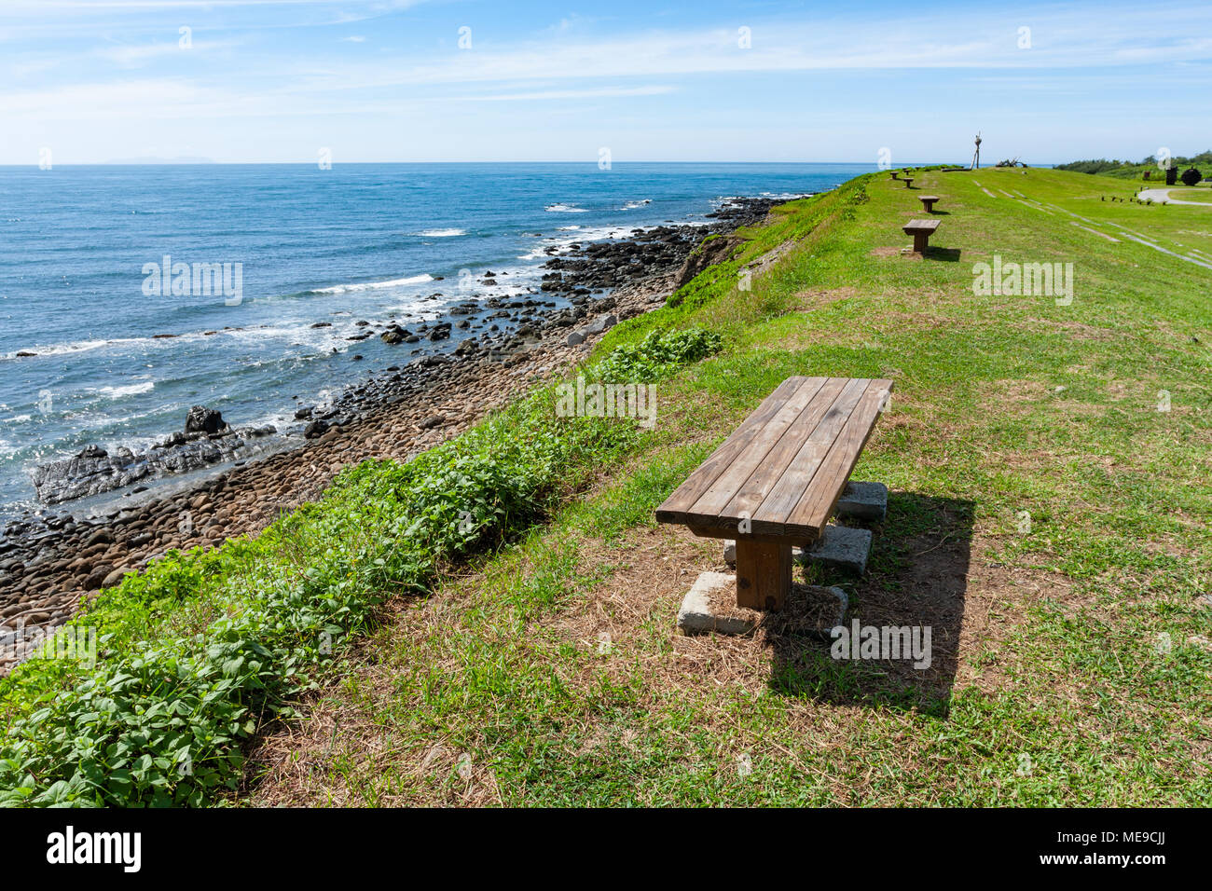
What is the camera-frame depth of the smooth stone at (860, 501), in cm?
528.5
